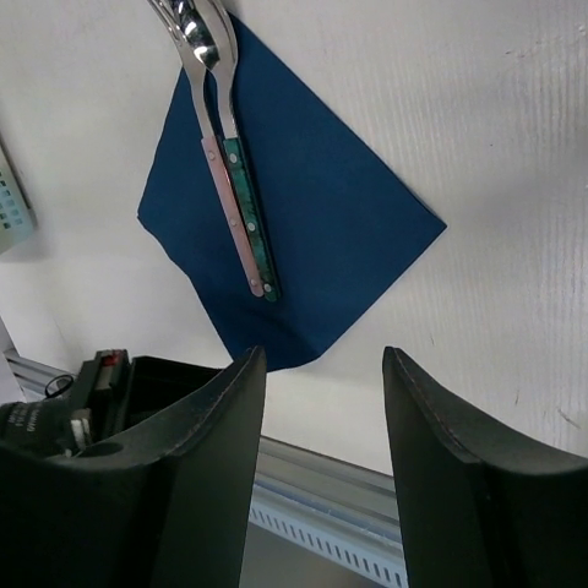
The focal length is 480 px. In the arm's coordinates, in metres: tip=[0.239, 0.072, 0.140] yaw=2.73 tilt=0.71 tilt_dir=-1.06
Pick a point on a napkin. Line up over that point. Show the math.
Napkin: at (301, 208)
Where the gripper would land: (471, 237)
Offset right in the picture ≈ -0.110 m
Offset up in the picture ≈ -0.003 m
Picture right, in the arm's axes = (cos(yaw), sin(yaw)) = (cos(2.73), sin(2.73)) = (-0.916, 0.400)
Picture up, in the arm's axes = (-sin(yaw), cos(yaw)) = (-0.400, -0.916)
Move = offset right × picture right + offset up × picture up = -0.110 × (-0.916, 0.400) + (-0.003) × (-0.400, -0.916) = (0.102, -0.041) m
Target = tip + move = (0.239, 0.072) + (0.102, -0.041) = (0.341, 0.031) m
Distance to move = √(0.102² + (-0.041)²) = 0.110 m
Lined up already (within 0.02 m)? 0.110 ≥ 0.02, so no
